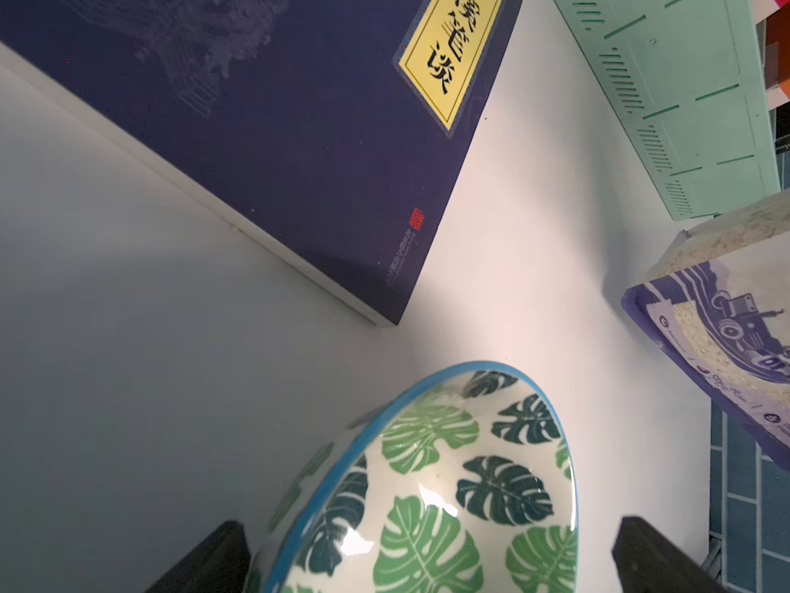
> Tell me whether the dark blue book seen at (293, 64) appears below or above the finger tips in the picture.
Above.
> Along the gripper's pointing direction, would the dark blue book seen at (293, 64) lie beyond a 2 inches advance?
Yep.
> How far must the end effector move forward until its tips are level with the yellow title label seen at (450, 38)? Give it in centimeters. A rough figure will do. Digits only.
13
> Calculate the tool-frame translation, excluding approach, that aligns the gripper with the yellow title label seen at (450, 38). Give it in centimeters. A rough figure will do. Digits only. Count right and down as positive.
[1, -11]
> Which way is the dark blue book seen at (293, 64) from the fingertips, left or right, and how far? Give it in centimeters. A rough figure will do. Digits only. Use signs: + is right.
-4
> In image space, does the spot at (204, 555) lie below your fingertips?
Yep.
